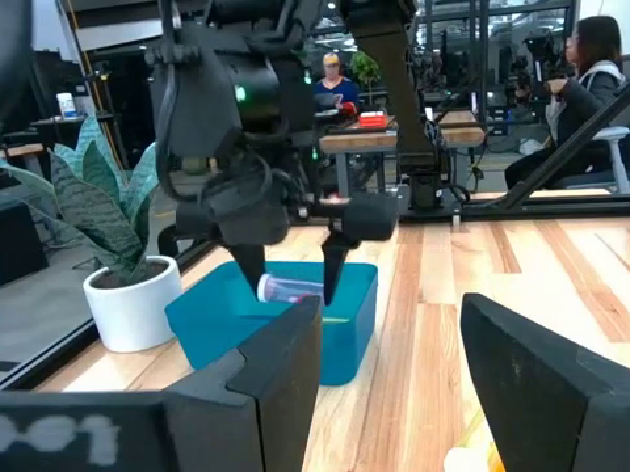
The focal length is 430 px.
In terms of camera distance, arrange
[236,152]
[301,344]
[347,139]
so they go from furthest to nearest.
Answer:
[347,139], [236,152], [301,344]

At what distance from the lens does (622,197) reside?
0.710m

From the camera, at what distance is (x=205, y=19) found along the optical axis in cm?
30.7

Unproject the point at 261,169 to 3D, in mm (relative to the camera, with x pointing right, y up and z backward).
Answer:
(-36, 46, -301)

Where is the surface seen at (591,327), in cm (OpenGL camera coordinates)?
(27.7, -9.2, -39.7)

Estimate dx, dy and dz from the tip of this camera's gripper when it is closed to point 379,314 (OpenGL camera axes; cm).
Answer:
(5.3, -6.9, -37.0)

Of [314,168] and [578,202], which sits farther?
[578,202]

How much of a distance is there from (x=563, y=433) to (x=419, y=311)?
0.425m

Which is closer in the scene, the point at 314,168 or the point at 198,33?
the point at 198,33

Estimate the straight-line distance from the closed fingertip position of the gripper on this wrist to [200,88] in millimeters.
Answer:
201

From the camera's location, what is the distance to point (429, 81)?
60.6 cm

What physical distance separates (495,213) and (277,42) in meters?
0.580

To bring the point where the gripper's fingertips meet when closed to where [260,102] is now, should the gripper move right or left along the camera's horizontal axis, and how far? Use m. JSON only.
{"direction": "left", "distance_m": 0.055}

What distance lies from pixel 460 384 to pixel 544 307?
167mm

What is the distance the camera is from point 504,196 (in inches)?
29.58

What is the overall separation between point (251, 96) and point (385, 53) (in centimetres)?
33.8

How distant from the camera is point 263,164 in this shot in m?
0.301

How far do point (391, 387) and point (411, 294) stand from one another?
0.563 ft

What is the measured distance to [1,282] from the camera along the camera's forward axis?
129.68 inches

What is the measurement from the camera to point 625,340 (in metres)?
0.370

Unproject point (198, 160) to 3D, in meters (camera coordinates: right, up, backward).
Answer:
(-0.074, 0.049, -0.284)

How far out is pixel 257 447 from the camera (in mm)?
60

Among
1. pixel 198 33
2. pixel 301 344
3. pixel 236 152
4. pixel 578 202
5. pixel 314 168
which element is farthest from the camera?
pixel 578 202

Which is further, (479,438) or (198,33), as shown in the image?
(479,438)

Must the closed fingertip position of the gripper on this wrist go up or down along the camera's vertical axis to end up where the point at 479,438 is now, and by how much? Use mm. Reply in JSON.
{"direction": "down", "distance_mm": 127}

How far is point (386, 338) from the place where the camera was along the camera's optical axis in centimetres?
43.0

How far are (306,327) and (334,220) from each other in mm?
268
